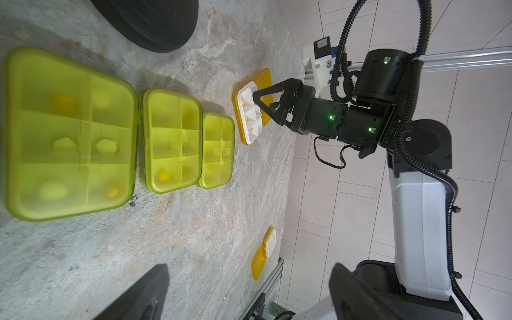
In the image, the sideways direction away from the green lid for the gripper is right.
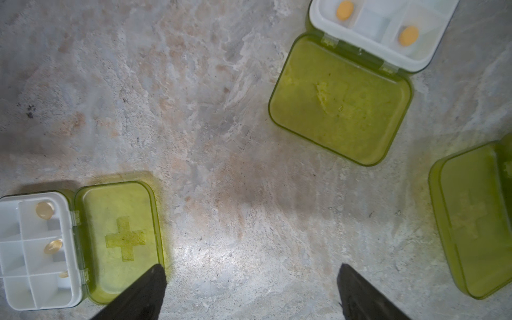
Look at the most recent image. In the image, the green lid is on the right.
